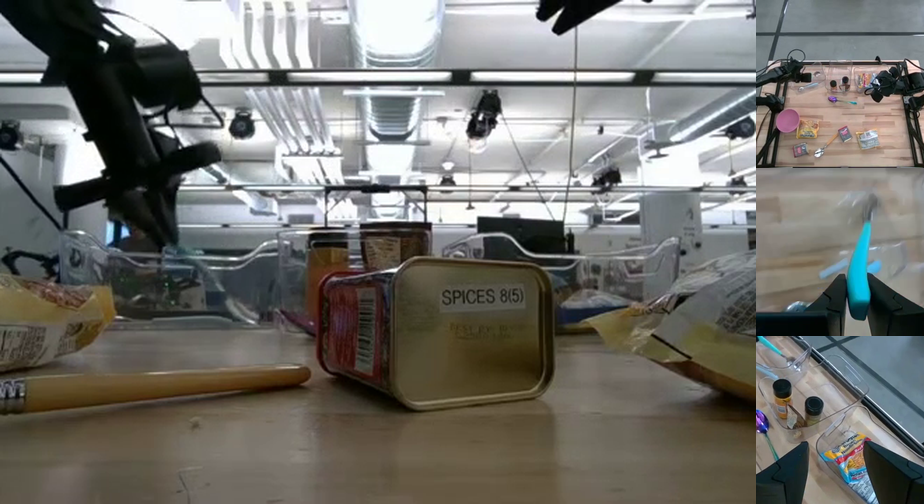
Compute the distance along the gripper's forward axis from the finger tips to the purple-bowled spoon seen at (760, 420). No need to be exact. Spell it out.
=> twelve inches
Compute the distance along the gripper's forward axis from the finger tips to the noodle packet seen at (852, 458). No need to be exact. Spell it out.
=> eight inches
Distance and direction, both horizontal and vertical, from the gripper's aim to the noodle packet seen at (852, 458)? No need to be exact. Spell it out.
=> right: two inches and down: six inches
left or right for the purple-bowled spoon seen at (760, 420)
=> left
